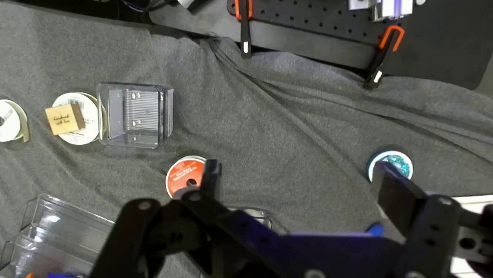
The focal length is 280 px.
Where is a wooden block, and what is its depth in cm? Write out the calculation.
Pixel: (64, 115)
Endpoints: (49, 122), (81, 114)
Apparent size = sqrt((81 - 49)**2 + (122 - 114)**2) = 33 px
True size ~ 5.8 cm
Depth = focal length * true size / apparent size = 280 * 5.8 / 33 = 49.2 cm
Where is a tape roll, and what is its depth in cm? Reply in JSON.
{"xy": [183, 176], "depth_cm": 54.7}
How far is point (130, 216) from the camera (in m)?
0.10
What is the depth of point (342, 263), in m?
0.08
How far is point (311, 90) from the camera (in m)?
0.50
